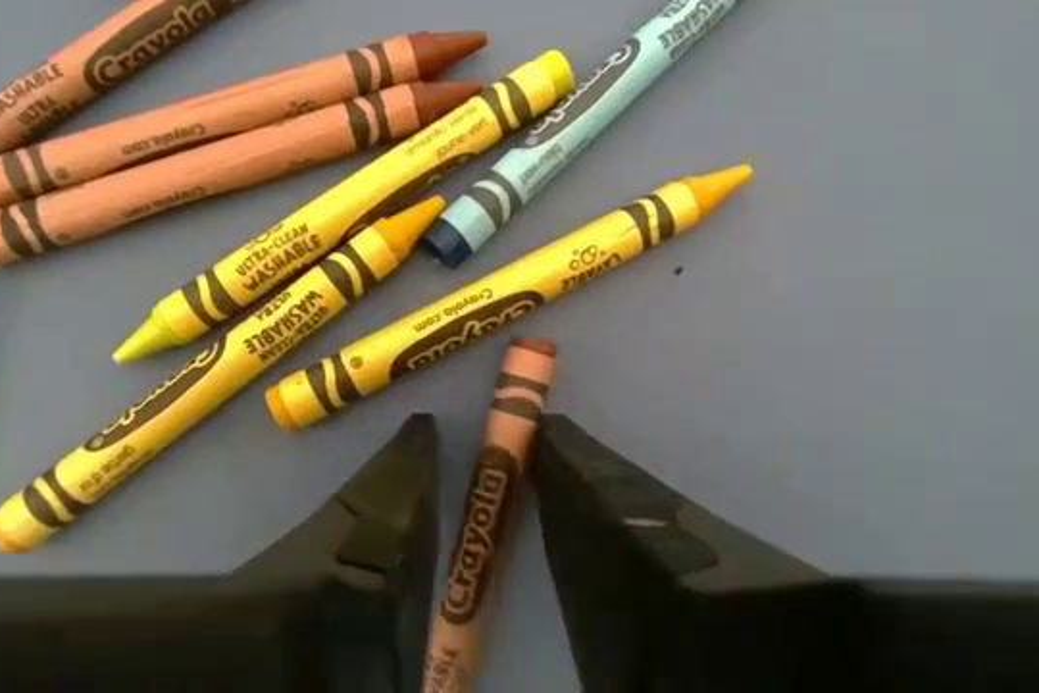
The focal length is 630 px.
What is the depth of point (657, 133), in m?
0.11
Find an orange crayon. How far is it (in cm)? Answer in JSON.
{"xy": [54, 220], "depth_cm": 10.3}
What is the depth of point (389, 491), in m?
0.07
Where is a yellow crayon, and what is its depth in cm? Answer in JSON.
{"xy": [422, 337], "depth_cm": 10.4}
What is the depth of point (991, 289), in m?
0.11
